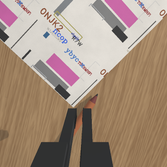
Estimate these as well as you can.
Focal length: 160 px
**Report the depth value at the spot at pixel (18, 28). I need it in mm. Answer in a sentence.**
That's 231 millimetres.

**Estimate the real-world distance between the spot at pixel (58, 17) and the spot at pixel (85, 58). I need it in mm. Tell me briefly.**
Around 67 millimetres, point to point.

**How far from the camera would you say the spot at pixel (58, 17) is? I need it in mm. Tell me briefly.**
230 millimetres.

